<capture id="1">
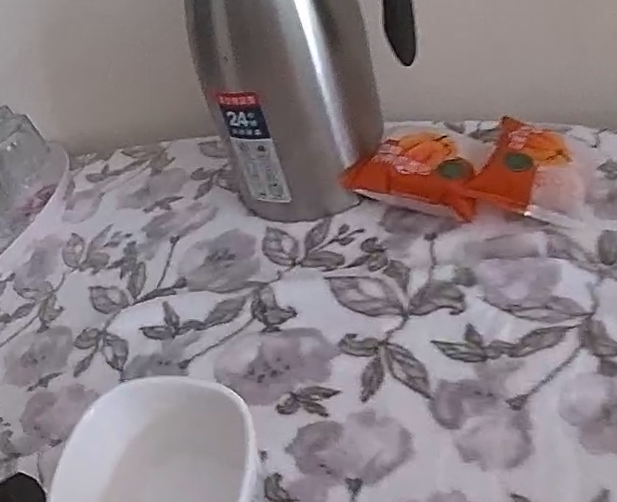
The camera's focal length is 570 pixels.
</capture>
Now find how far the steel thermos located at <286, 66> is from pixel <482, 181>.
About 155 mm, straight-line.
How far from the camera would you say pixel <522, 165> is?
Looks like 374 mm.
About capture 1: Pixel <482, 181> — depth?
I'd say 382 mm.
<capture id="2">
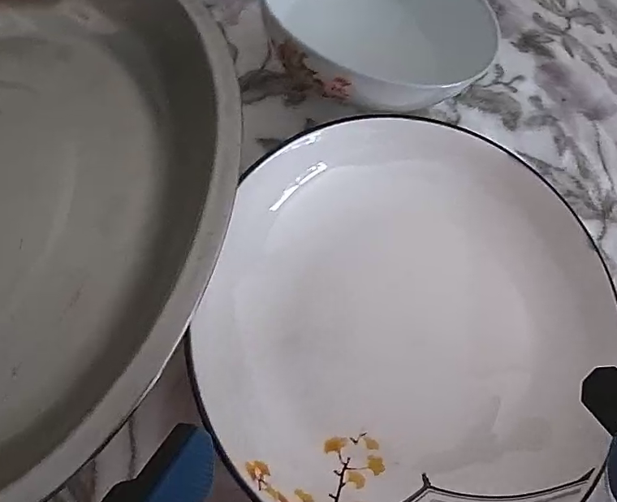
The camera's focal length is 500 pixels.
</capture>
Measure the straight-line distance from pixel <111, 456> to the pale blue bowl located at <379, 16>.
Best guess: 234 mm.
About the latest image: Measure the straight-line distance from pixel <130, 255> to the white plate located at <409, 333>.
It comes to 112 mm.
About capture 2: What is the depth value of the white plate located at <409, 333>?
About 198 mm from the camera.
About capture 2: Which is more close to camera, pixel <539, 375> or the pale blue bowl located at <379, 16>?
Pixel <539, 375> is nearer the lens.
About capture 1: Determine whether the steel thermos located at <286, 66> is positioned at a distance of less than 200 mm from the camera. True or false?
false
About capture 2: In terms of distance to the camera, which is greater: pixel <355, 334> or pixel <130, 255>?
That would be pixel <355, 334>.
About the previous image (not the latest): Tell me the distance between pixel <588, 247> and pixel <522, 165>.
Just about 72 mm.
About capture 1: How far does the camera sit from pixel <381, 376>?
Looks like 323 mm.
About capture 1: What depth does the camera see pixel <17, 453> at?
Somewhere near 350 mm.
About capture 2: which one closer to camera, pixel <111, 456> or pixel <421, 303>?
pixel <111, 456>
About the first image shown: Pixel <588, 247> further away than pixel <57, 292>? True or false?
false
